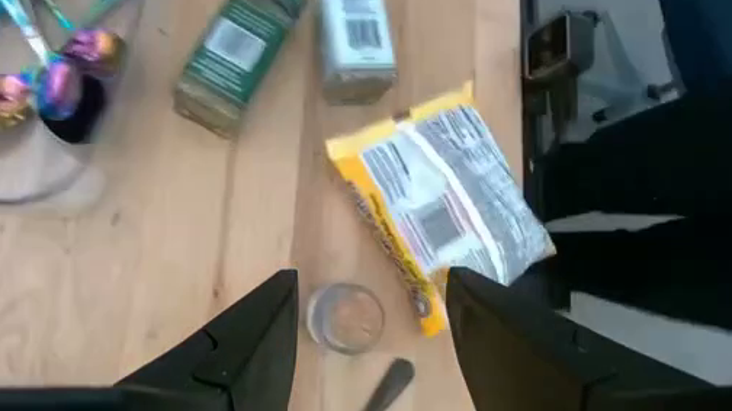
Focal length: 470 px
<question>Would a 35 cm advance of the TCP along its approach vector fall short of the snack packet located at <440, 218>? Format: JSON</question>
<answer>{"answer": false}</answer>
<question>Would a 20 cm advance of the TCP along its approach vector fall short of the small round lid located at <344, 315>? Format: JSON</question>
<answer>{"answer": false}</answer>
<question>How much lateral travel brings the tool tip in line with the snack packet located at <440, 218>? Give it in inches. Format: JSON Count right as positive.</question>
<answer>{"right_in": 2.5}</answer>
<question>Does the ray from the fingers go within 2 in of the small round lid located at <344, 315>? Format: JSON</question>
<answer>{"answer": false}</answer>
